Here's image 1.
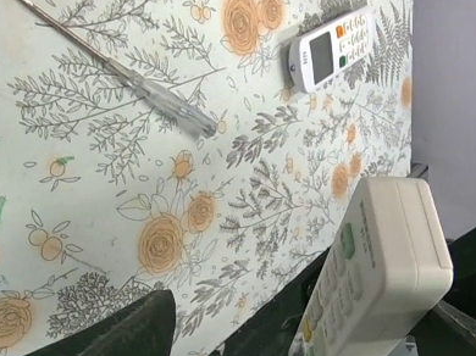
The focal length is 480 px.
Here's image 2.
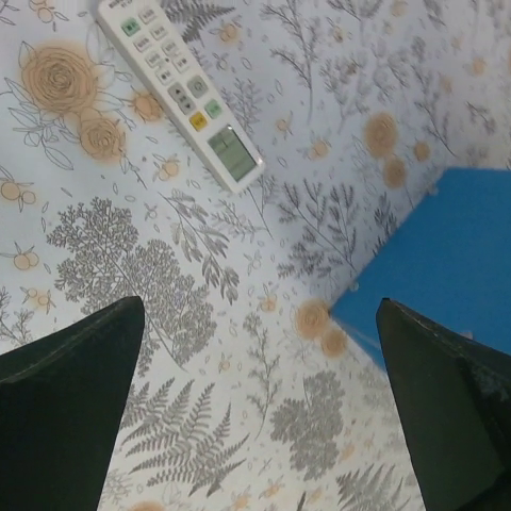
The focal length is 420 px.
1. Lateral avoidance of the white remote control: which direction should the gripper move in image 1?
left
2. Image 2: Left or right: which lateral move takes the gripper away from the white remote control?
right
